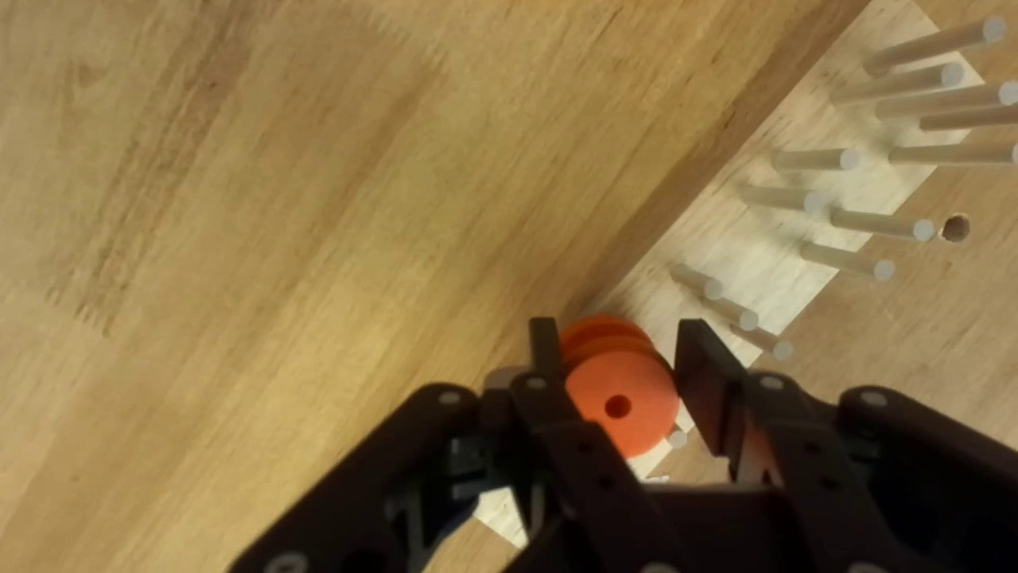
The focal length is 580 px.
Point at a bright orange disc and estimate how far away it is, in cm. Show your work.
Position in the image: (620, 387)
Endpoints: (595, 356), (662, 439)
Apparent size = √((662 - 595)² + (439 - 356)²) = 107 px
True size ≈ 3.2 cm
Depth = focal length × true size / apparent size = 580 × 3.2 / 107 = 17.3 cm
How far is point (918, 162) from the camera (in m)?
0.18
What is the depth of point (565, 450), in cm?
9.6
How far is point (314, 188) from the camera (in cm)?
18.5
